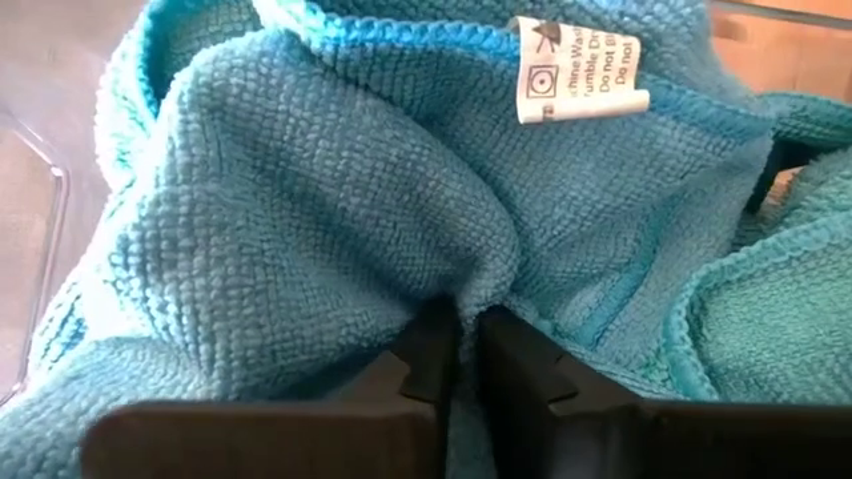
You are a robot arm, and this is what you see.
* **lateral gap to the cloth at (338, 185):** left 28 mm
